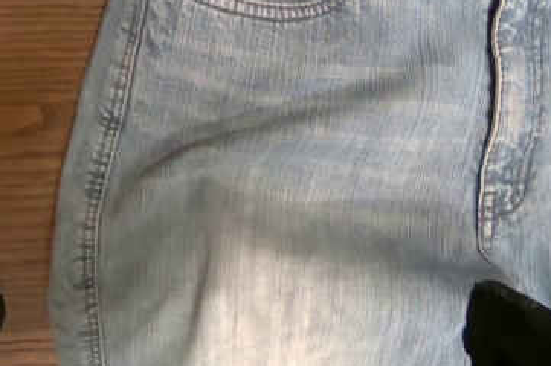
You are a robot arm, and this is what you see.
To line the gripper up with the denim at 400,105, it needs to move 0.10 metres right.
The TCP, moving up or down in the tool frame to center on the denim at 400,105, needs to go 0.04 metres down.
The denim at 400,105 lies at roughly 0.29 metres from the camera.
